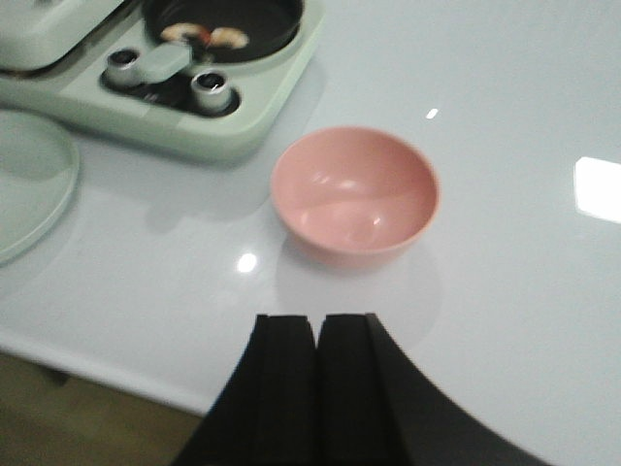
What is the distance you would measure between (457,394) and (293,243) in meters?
0.161

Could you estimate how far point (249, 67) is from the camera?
0.463 m

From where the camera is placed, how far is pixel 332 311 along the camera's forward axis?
37.3 cm

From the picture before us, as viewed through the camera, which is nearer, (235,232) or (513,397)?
(513,397)

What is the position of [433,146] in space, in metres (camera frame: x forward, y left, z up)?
(0.500, -0.131, 0.079)

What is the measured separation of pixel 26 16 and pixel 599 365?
534 millimetres

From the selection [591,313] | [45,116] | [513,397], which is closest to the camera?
[513,397]

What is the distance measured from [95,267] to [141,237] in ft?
0.140

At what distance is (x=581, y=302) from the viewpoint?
1.269 ft

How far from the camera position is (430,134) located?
1.674 feet

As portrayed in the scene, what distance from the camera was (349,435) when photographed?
75mm

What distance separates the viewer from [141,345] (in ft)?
1.138

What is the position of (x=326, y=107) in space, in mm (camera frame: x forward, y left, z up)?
(530, -21, 127)

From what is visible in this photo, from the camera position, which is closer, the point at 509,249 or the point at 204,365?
the point at 204,365

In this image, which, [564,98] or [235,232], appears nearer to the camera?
[235,232]

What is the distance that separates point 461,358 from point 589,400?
0.292 feet

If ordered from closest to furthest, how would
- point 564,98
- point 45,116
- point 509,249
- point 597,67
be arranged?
point 509,249 → point 45,116 → point 564,98 → point 597,67

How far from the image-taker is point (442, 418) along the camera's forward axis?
74mm

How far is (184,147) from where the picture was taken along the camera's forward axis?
0.423m

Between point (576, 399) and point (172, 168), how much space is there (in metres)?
0.382

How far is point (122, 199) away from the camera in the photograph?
0.432m

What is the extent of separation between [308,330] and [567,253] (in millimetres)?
386

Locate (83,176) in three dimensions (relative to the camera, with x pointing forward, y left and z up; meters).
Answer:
(0.445, 0.207, 0.042)
